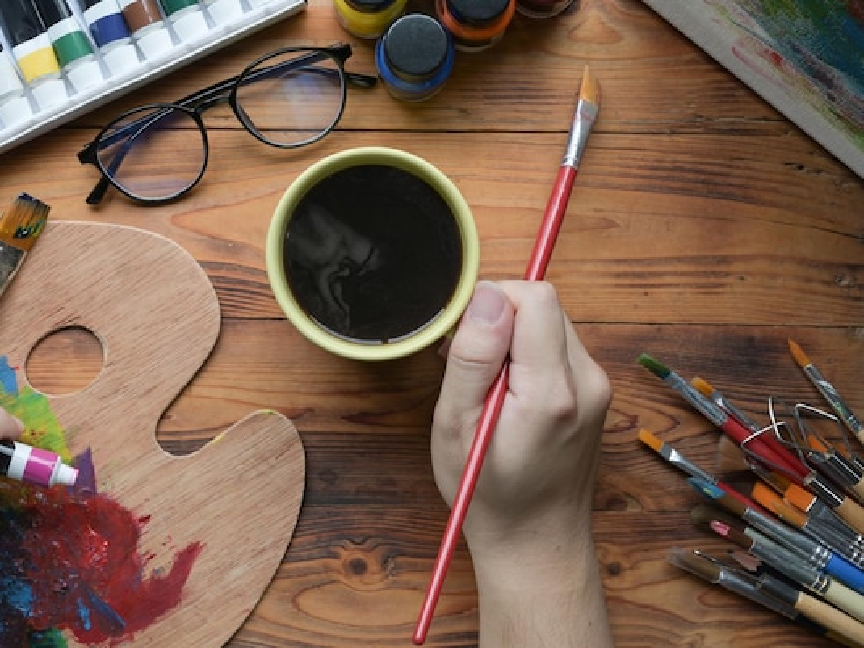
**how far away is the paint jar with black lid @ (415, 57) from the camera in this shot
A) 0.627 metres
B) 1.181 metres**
A

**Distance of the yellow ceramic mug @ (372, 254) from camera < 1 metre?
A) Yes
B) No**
A

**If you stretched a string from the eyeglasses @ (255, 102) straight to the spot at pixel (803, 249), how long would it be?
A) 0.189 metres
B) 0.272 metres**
B

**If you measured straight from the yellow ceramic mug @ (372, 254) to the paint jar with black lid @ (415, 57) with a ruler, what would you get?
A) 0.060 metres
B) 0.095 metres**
B

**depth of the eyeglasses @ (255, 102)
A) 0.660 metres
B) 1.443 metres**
A

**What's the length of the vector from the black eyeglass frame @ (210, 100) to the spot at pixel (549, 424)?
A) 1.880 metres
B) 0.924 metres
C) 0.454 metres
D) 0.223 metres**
D

